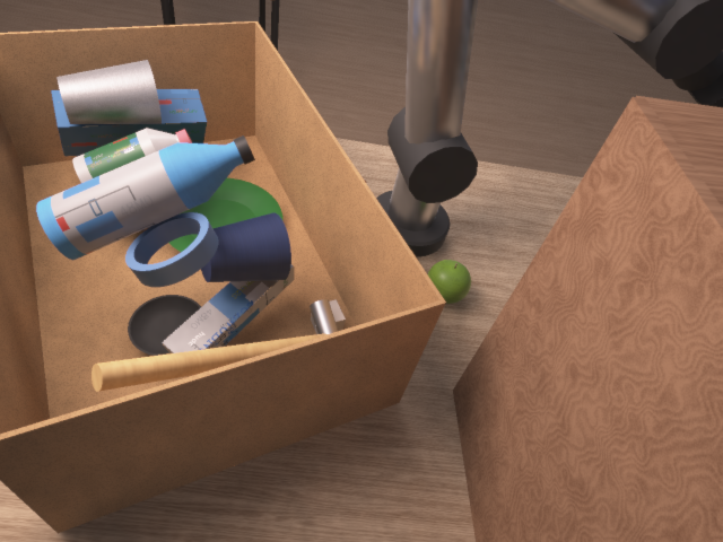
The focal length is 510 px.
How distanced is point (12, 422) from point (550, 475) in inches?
18.49

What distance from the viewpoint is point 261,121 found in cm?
93.0

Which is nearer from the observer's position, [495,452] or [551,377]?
[551,377]

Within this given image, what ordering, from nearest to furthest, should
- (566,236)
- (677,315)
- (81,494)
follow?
(677,315)
(566,236)
(81,494)

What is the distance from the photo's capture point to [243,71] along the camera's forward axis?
0.884 m

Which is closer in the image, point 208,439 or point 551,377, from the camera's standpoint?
point 551,377

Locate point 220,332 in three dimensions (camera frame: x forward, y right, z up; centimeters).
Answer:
(62.4, -17.1, -7.5)

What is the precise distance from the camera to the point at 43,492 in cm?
44.6

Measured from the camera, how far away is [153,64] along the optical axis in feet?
2.658

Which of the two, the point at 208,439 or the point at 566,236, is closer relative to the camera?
the point at 566,236

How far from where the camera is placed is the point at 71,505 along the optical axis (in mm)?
487

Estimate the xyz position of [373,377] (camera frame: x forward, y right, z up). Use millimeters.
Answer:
(573, 13, -119)

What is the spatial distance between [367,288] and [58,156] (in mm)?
585

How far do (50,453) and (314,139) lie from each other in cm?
48.6

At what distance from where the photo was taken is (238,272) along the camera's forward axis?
1.949 ft

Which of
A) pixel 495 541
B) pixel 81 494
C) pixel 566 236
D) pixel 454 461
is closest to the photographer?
pixel 566 236

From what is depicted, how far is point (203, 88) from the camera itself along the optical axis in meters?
0.876

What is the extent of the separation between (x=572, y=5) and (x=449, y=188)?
0.891 ft

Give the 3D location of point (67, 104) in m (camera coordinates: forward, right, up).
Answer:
(0.665, -0.381, 0.215)

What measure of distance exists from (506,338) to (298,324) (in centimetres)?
30.4

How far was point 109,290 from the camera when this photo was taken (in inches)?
28.07

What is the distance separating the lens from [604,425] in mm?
366

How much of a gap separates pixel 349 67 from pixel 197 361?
2251 mm
